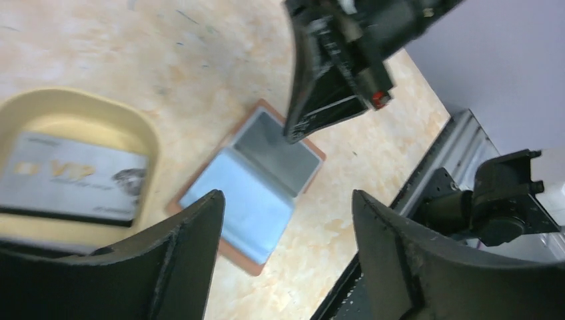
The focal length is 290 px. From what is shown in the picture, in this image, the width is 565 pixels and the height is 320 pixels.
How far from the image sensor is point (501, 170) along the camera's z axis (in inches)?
12.52

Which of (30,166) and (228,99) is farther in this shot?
(228,99)

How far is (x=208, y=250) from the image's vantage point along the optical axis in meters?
0.125

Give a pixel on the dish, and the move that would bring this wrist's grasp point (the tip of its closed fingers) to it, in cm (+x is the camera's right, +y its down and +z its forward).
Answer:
(143, 130), offset (-12.0, -4.4, 8.9)

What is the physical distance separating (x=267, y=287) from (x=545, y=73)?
1.910 ft

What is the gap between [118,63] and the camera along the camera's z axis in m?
0.265

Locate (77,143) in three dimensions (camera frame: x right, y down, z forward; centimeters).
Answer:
(-16.1, -1.3, 21.8)

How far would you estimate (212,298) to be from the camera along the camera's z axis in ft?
0.799

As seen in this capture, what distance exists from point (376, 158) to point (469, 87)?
33.0 cm

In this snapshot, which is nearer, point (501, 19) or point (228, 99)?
point (228, 99)

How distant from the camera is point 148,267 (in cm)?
7.2

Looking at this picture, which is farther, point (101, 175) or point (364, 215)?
point (101, 175)

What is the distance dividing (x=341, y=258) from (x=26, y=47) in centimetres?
35.2

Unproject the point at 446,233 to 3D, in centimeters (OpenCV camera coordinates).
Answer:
(20.6, 9.5, 37.1)

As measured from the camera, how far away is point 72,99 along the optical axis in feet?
0.675

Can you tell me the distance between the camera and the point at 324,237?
1.054 feet

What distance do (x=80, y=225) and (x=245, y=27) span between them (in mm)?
280

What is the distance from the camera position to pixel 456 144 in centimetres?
53.0
